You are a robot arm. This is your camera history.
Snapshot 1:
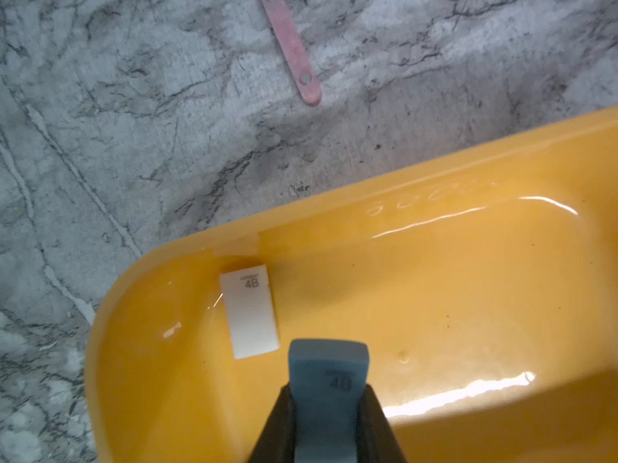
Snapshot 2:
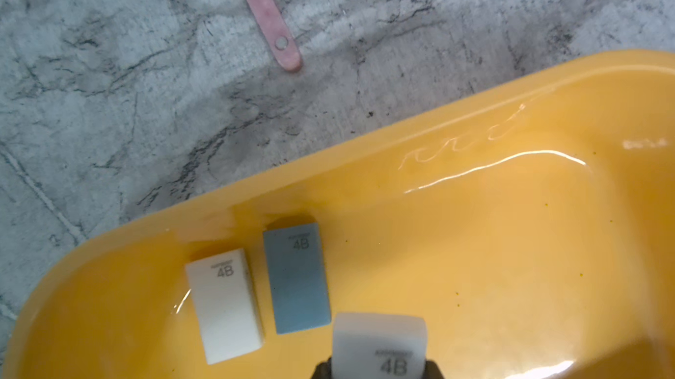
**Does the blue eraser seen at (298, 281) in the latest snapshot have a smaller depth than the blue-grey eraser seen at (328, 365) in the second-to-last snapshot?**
No

